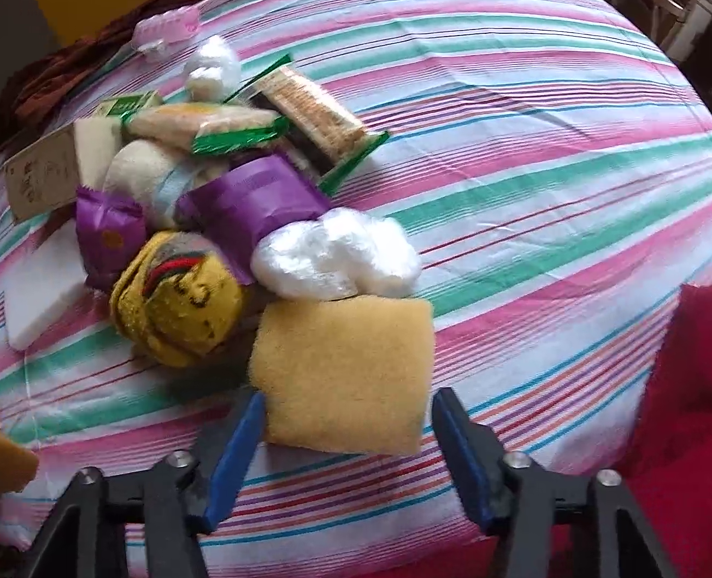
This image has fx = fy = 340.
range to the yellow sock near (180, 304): 11.2 cm
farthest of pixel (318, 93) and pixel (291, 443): Pixel (318, 93)
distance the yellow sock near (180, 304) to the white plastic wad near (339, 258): 6.2 cm
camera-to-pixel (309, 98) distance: 17.2 cm
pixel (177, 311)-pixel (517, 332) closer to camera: Pixel (177, 311)
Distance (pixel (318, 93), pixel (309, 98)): 0.7 cm
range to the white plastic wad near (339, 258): 12.4 cm
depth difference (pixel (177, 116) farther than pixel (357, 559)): 2.3 cm
